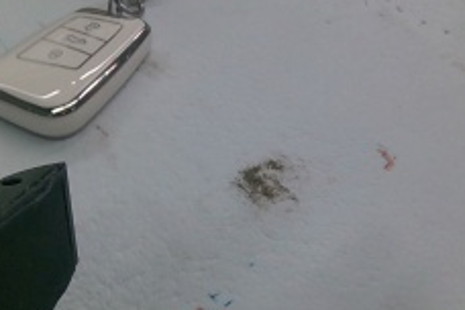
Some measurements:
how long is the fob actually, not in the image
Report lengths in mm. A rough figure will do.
67 mm.
